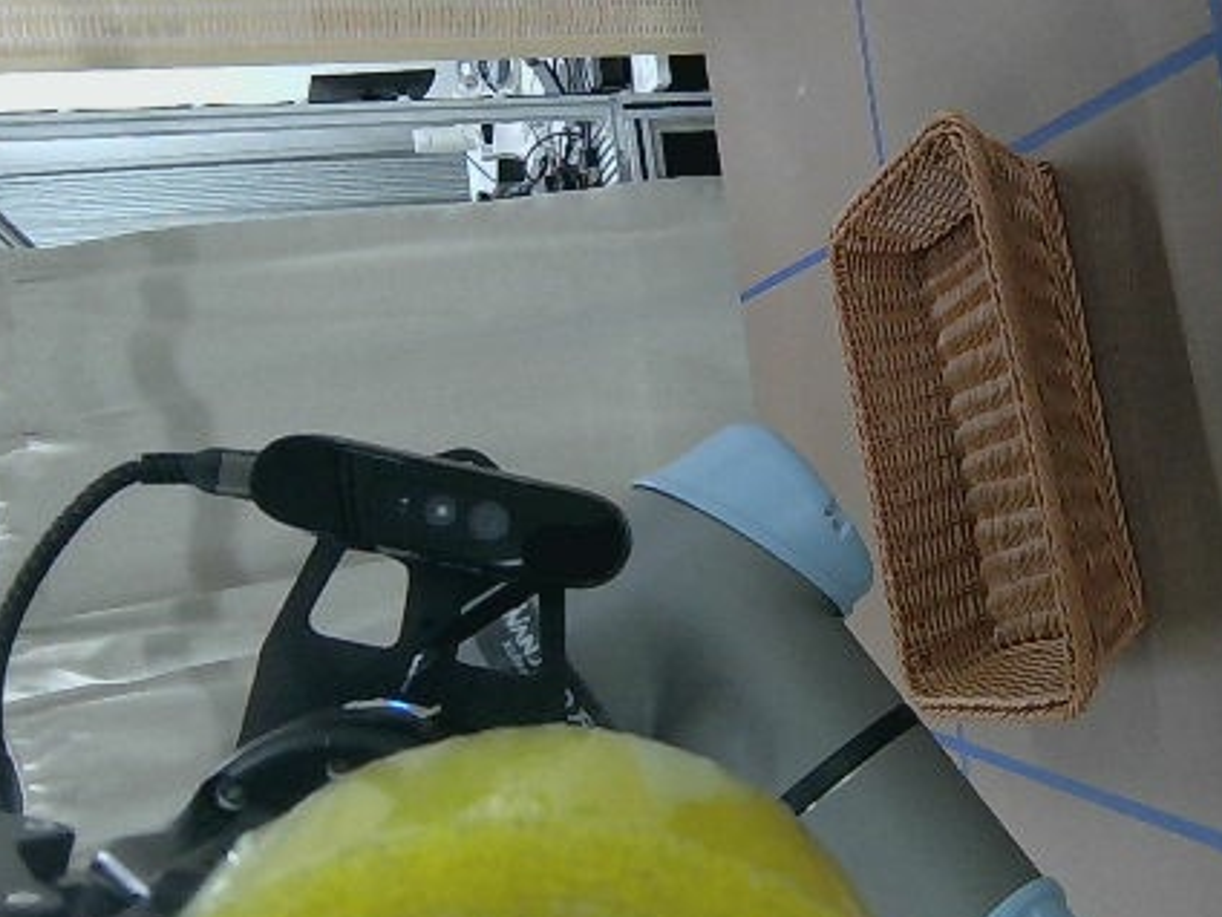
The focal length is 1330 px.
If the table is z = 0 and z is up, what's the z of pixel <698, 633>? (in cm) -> 31.6cm
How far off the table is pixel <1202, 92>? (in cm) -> 0.0cm
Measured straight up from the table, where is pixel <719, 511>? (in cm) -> 29.9cm
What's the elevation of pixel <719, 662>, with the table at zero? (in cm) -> 31.1cm
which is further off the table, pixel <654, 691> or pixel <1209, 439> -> pixel <654, 691>
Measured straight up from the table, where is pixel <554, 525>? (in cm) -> 36.4cm
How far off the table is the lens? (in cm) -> 41.3cm
